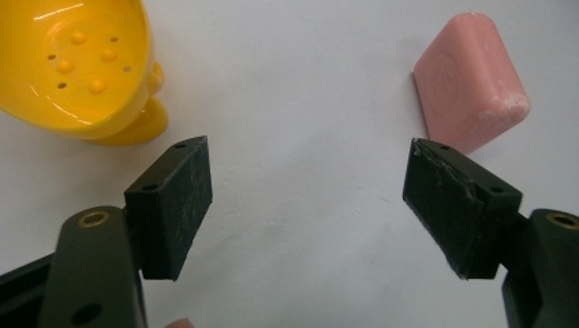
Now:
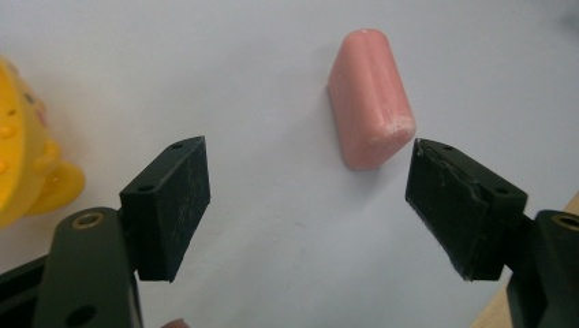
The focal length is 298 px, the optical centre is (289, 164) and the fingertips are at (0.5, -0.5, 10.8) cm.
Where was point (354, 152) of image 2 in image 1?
[451, 131]
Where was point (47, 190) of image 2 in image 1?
[137, 118]
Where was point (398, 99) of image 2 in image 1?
[510, 77]
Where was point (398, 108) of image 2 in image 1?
[512, 86]
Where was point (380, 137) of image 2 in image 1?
[494, 110]
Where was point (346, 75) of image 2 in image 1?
[449, 54]
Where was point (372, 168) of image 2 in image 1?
[468, 150]
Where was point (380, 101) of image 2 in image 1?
[493, 77]
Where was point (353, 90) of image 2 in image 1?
[460, 66]
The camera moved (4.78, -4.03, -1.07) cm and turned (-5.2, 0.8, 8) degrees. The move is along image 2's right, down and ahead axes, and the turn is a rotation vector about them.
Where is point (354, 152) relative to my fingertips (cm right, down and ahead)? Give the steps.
Match in image 1: (451, 131)
Lens distortion: small
With the camera's turn undone = (451, 131) rotated by (5.2, -0.8, -8) degrees = (440, 81)
Shift in x = 440 - 354 = 86 px
Pixels from centre = 440 - 289 = 151 px
Depth = (focal length * move right - pixels from centre * move ahead) / shift = (298 * 4.78 - 151 * (-1.07)) / 86 = (1424.44 - (-161.57)) / 86 = 1586.01 / 86 = 18.4 cm
Right of the camera = (x - centre x) * depth / focal length = (354 - 289) * 18.4 / 298 = 4.0 cm
Down from the camera = (y - centre y) * depth / focal length = (152 - 164) * 18.4 / 298 = -0.7 cm
From the fingertips = (right, down, depth) - fingertips = (4.0, -0.7, 18.4) - (0.5, -0.5, 10.8) = (3.5, -0.2, 7.6) cm
If I closed now, would that point be between the fingertips? no
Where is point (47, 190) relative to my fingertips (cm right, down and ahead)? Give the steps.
Match in image 1: (137, 118)
Lens distortion: small
With the camera's turn undone = (137, 118) rotated by (5.2, -0.8, -8) degrees = (122, 112)
Shift in y = 112 - 190 = -78 px
Pixels from centre = 112 - 164 = -52 px
Depth = (focal length * move down - pixels from centre * move ahead) / shift = (298 * (-4.03) - (-52) * (-1.07)) / (-78) = (-1200.94 - 55.64) / (-78) = -1256.58 / (-78) = 16.1 cm
Right of the camera: about -13.3 cm
Down from the camera: about 1.5 cm
From the fingertips = (right, down, depth) - fingertips = (-13.3, 1.5, 16.1) - (0.5, -0.5, 10.8) = (-13.8, 2.0, 5.3) cm
If I closed now, would that point be between the fingertips? no
